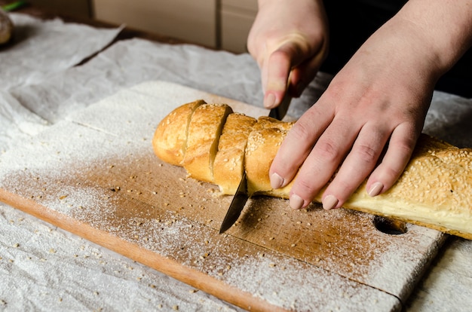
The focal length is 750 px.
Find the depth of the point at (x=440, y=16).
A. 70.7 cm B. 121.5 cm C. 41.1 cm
A. 70.7 cm

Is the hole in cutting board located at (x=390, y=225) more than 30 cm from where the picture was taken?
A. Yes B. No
A. Yes

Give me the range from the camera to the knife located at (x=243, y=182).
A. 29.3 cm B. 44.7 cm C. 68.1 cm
C. 68.1 cm

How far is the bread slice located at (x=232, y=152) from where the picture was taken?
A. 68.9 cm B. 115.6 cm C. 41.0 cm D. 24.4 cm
A. 68.9 cm

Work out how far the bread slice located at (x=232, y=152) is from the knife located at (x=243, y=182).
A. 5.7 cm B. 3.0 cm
B. 3.0 cm

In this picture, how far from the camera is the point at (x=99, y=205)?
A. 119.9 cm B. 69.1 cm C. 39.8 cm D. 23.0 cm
B. 69.1 cm

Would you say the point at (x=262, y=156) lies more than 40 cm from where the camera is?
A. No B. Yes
B. Yes

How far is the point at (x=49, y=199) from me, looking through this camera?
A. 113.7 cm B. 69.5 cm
B. 69.5 cm

